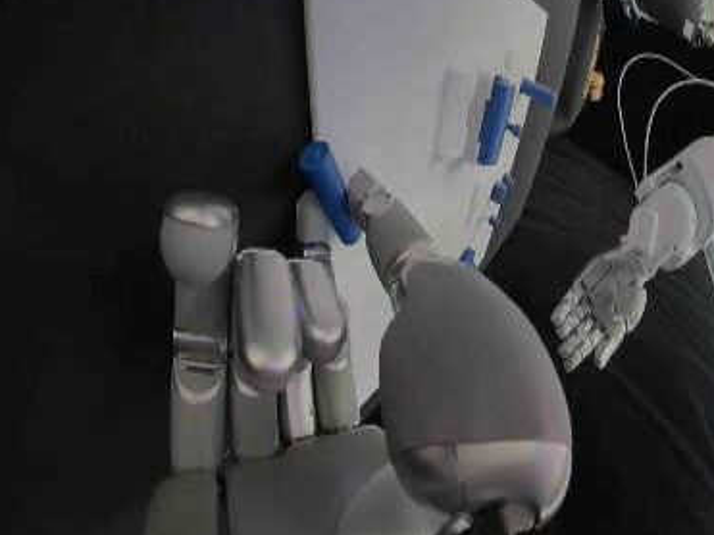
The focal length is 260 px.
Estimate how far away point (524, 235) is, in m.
1.20
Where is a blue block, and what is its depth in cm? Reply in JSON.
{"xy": [318, 166], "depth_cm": 10.7}
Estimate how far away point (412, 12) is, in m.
0.11
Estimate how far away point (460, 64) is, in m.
0.16
